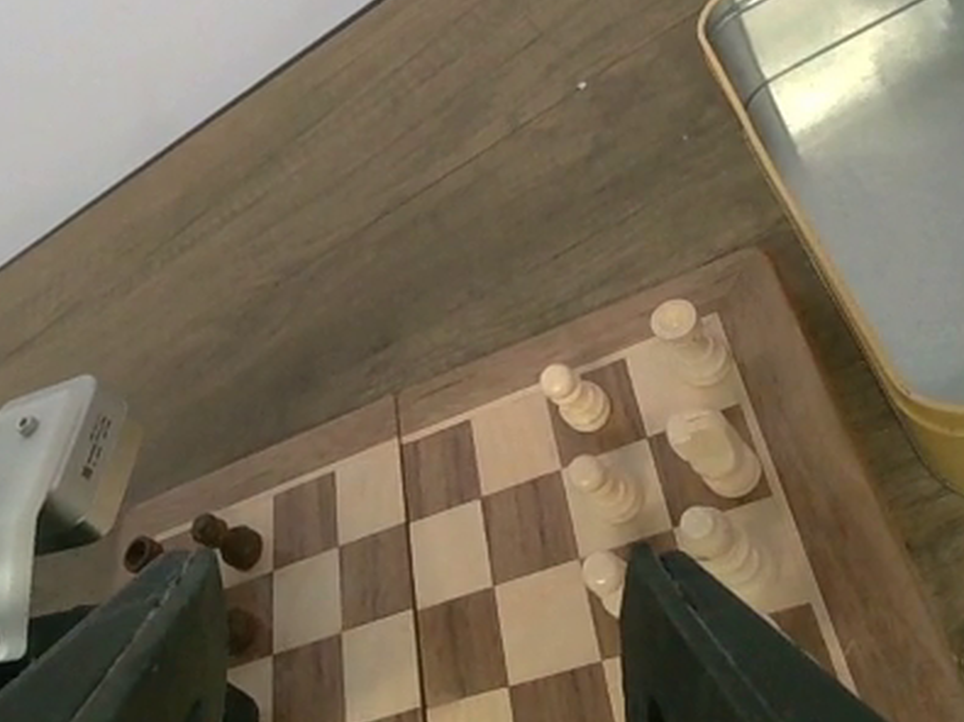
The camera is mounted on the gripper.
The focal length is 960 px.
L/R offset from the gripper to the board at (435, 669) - 0.6 cm to the right.
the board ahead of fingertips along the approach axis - 14.2 cm.
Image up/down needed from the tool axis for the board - Down.
